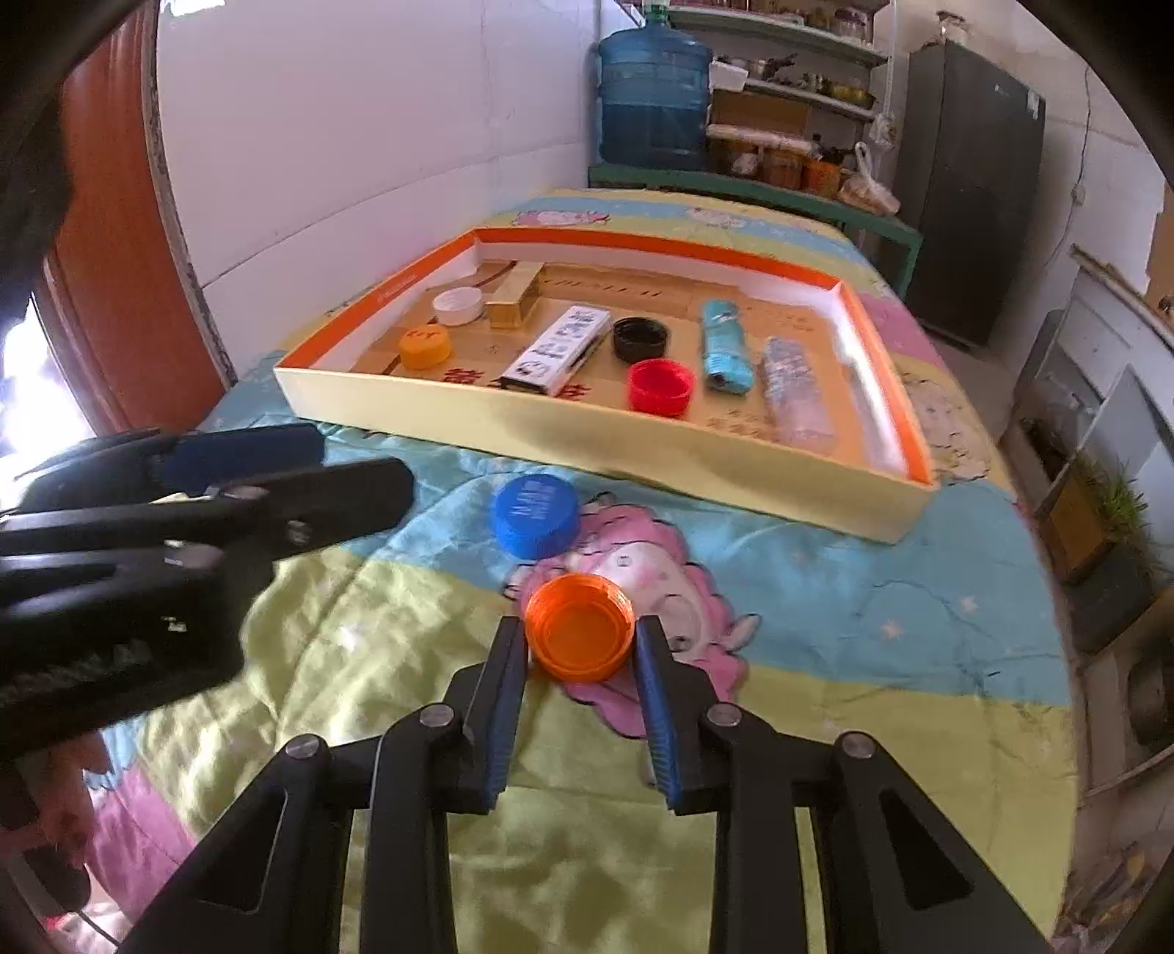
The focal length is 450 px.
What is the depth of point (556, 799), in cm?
10.1
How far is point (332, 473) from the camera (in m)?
0.09
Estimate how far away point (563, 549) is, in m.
0.15
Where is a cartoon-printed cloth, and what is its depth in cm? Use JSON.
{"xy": [927, 643], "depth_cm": 12.3}
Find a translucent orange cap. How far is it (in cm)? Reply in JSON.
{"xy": [580, 621], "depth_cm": 12.6}
